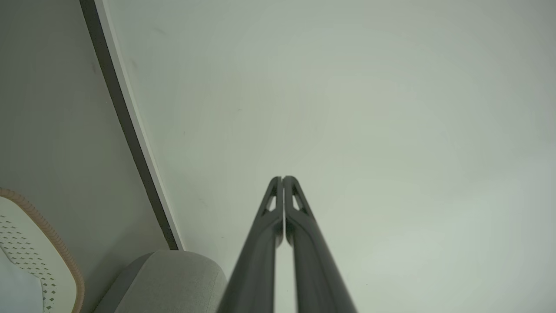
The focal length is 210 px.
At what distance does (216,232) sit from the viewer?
880mm

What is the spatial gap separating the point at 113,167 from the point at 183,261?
14.31 inches

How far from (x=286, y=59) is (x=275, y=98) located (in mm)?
106

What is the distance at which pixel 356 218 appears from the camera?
0.816 m

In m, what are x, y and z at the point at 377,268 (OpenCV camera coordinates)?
(0.453, 0.470, 0.957)

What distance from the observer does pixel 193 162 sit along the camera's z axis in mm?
717

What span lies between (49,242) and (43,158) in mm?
219

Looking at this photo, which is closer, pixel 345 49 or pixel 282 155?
pixel 345 49

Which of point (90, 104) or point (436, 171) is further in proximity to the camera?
point (436, 171)

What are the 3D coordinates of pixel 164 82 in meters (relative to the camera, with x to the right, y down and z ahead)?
(-0.321, -0.234, 0.591)

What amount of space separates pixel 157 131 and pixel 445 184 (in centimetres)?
98.1

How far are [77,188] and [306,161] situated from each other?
63.3 centimetres

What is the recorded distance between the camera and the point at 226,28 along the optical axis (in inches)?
20.57

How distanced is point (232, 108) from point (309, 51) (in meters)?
0.263

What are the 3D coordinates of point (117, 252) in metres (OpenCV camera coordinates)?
(-0.502, 0.273, 0.644)

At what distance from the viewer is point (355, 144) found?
669mm

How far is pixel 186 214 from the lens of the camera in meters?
0.836

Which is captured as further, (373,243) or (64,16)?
(373,243)

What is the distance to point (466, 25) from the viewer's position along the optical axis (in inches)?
19.55

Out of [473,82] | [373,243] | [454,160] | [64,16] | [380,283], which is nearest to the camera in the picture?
[64,16]

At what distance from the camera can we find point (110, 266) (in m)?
0.613

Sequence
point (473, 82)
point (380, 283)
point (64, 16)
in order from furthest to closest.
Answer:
point (380, 283) > point (473, 82) > point (64, 16)

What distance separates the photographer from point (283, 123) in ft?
2.108
